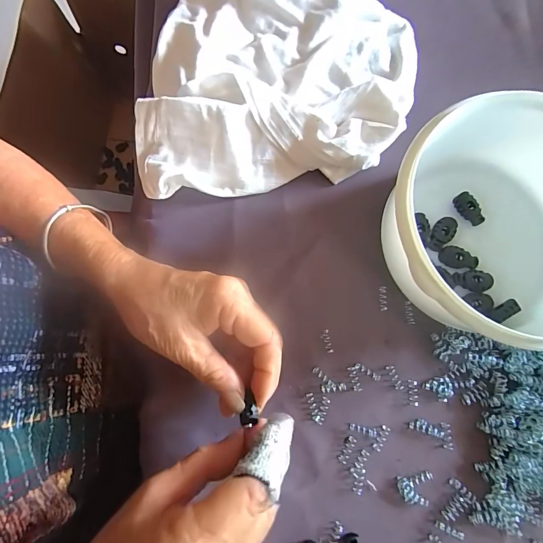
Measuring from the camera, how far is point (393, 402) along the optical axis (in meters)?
0.264

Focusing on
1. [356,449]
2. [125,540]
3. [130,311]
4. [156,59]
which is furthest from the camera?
[156,59]

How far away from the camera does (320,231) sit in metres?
0.282

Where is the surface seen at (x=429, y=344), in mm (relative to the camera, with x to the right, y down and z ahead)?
(121, 56, 272)

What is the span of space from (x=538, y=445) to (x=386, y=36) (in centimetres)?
33.2

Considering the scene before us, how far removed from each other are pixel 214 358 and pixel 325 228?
0.437ft

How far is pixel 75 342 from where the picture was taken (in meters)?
0.275

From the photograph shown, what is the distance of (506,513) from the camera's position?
0.809 feet

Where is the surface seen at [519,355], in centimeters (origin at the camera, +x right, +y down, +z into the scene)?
(18.2, 6.2, 25.9)

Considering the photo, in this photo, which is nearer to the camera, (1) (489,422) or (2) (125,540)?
(2) (125,540)

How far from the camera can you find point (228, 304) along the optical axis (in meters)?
0.211

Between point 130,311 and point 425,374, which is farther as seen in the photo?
point 425,374

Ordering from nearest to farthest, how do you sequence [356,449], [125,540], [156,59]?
[125,540] < [356,449] < [156,59]

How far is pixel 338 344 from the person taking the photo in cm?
26.8

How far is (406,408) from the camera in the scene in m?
0.264

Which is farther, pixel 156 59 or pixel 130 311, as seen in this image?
pixel 156 59

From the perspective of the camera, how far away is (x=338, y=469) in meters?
0.254

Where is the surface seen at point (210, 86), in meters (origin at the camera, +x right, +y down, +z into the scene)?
(-0.046, -0.141, 0.270)

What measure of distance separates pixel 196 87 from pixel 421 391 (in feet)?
0.935

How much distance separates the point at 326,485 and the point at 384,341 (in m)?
0.112

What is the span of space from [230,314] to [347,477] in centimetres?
15.1

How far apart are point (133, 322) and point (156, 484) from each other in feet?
0.297

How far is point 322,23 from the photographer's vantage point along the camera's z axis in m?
0.280
